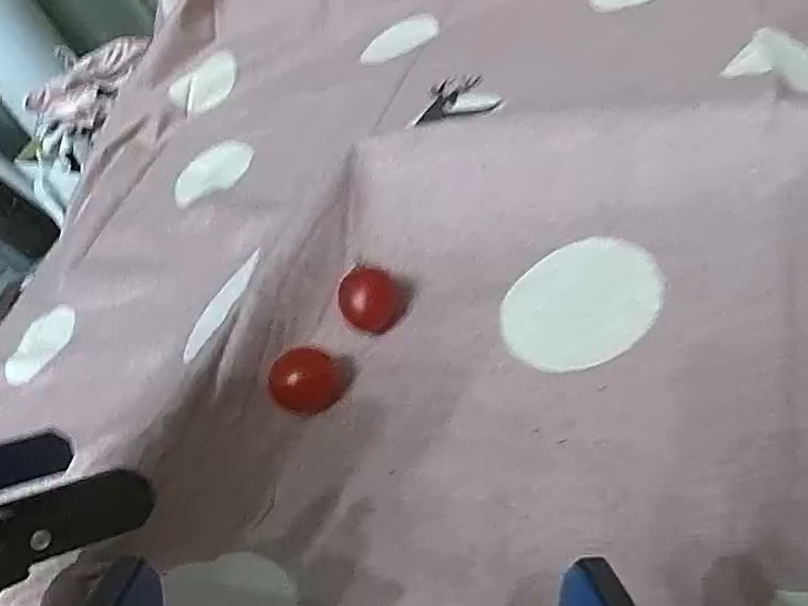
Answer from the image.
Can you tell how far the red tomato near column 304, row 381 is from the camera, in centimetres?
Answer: Approx. 28.7 centimetres
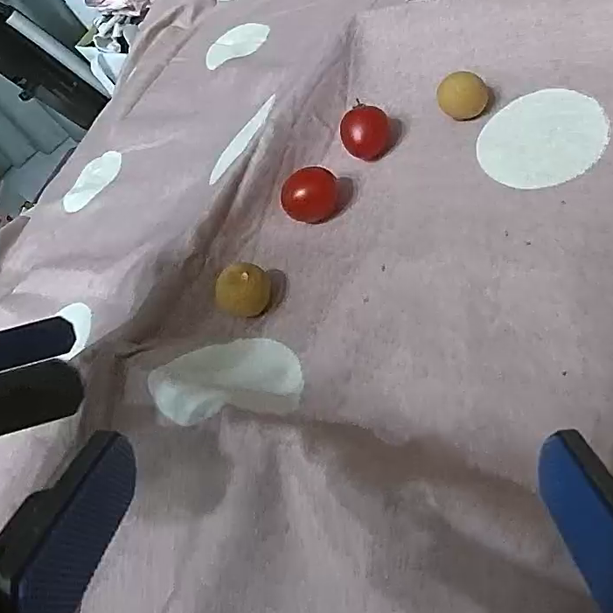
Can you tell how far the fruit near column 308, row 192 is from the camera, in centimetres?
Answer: Approx. 26.8 centimetres
